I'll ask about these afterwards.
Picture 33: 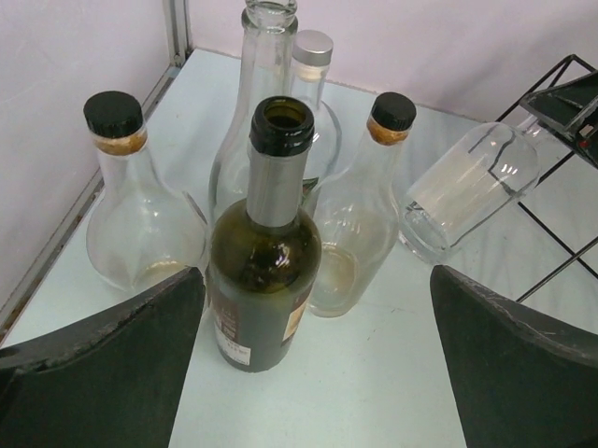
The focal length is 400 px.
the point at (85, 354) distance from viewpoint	3.0 inches.
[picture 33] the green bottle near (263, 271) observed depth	9.5 inches.
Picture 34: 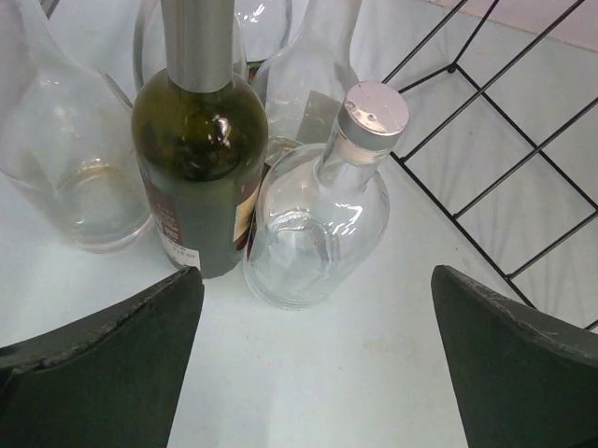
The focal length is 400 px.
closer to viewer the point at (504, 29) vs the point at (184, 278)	The point at (184, 278).
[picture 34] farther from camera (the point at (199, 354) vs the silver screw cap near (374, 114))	The point at (199, 354).
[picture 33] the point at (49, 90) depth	17.1 inches.
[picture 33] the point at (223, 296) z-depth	10.5 inches.
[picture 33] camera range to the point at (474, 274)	19.6 inches.
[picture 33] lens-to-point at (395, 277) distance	18.9 inches.
